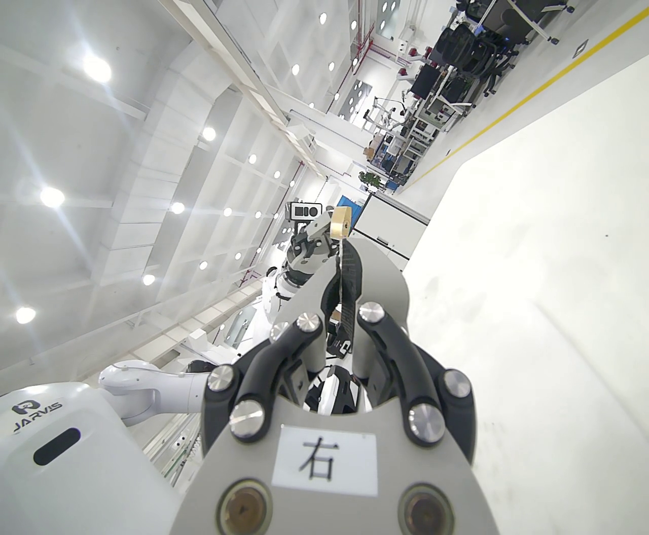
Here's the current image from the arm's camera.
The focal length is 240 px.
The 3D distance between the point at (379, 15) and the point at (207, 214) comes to 579.0 cm.
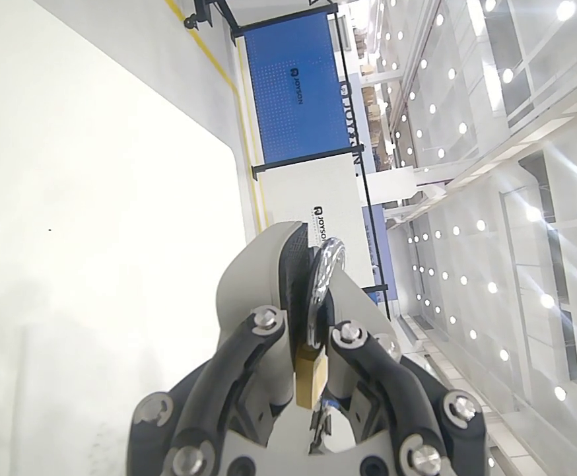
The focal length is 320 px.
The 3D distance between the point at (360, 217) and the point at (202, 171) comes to 270.9 cm.
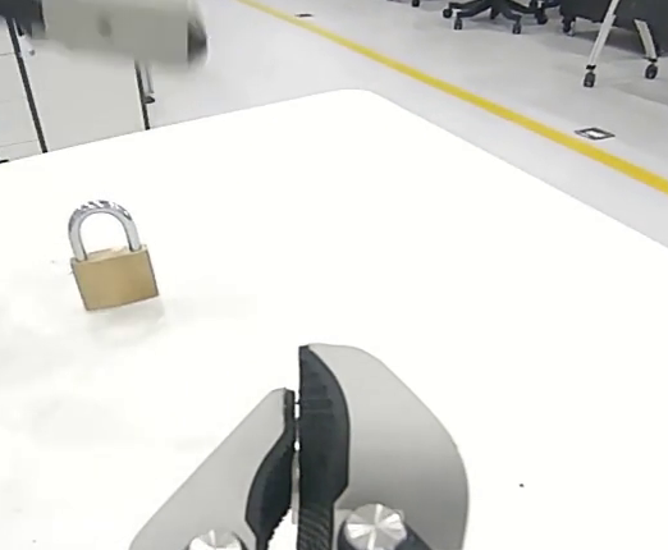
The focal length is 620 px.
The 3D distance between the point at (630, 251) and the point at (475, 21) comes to 438.9 cm.
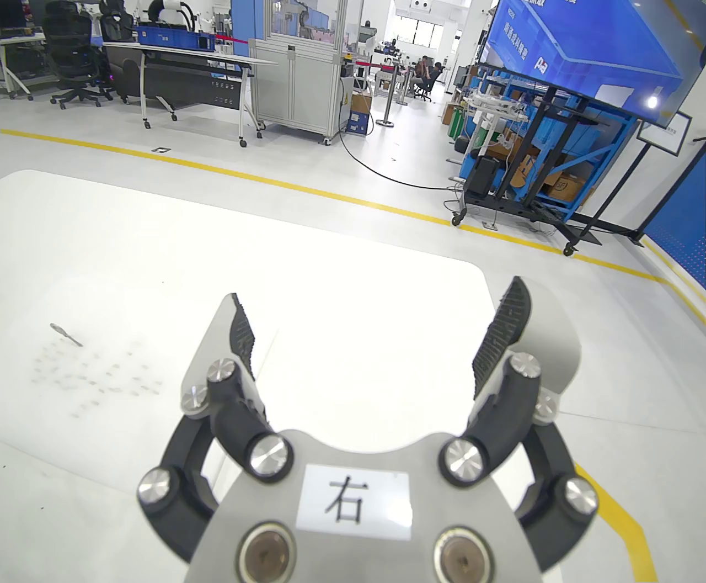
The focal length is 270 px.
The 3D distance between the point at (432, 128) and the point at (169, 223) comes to 527.7 cm.
